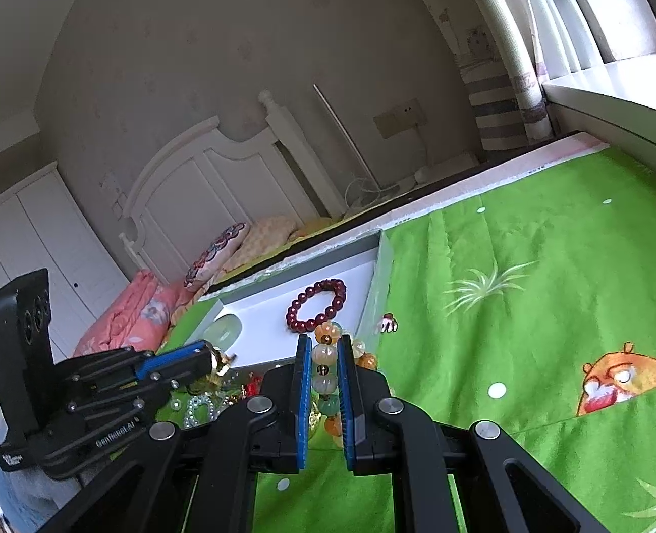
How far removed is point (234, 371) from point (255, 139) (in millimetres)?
1101

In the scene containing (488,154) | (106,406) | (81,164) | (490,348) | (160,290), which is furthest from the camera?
(81,164)

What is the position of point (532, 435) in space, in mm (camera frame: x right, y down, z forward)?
(99, 81, 110)

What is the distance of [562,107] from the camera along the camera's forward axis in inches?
14.28

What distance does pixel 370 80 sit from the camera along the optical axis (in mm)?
932

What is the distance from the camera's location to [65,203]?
1791mm

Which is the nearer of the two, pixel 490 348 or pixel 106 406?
pixel 106 406

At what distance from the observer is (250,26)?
2.971 feet

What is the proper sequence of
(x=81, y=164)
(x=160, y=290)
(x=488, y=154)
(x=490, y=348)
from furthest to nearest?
(x=81, y=164) → (x=160, y=290) → (x=488, y=154) → (x=490, y=348)

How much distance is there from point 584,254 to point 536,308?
0.065m

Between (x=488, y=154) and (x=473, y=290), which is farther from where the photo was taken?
(x=488, y=154)

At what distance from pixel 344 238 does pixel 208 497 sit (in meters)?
0.454

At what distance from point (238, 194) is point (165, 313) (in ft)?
2.098

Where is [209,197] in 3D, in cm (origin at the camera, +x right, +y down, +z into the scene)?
(-57.0, -33.5, 139.6)

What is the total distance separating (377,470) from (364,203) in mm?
1061

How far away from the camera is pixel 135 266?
2013 millimetres

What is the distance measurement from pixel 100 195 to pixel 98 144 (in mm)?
405

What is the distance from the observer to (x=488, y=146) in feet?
2.249

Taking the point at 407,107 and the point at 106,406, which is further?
the point at 407,107

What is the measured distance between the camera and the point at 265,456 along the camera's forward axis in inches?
2.43

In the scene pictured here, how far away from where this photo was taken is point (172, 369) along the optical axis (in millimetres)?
174

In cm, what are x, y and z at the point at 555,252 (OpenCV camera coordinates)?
(17.8, -1.2, 19.6)

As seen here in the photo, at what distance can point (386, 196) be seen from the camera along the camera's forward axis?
1.020 m
